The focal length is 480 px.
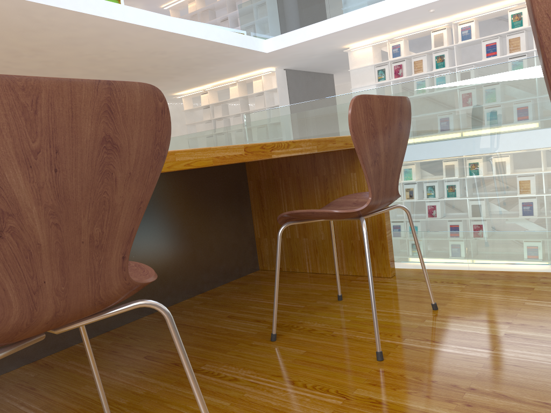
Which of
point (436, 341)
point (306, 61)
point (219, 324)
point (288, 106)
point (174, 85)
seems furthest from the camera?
point (174, 85)

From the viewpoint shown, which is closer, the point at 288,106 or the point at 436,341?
the point at 436,341

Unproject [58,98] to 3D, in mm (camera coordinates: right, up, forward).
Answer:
(-268, 134, 589)

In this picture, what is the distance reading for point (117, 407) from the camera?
1176mm

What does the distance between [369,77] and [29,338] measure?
828cm

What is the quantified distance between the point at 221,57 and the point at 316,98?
10.0 feet

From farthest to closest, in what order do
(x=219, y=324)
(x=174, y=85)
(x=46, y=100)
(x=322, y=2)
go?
(x=174, y=85) > (x=322, y=2) > (x=219, y=324) > (x=46, y=100)

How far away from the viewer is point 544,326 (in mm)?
1333

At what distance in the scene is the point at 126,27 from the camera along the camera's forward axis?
6.39 metres

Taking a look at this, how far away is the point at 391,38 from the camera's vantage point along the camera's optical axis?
7.85 m

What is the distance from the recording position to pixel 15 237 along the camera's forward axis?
571mm

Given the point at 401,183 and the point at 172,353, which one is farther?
the point at 401,183

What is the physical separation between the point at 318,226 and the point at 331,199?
0.15 metres

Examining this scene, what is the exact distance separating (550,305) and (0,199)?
153cm

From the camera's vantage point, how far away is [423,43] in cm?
979

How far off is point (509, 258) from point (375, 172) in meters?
0.88

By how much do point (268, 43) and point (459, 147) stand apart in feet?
22.0

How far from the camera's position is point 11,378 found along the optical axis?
1.44 metres

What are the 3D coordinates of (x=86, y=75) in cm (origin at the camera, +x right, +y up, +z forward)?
(-340, 237, 861)

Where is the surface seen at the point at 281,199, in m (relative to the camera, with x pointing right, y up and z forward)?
(0.03, 0.03, 2.29)

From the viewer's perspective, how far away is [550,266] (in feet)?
19.9

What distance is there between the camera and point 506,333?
132 centimetres
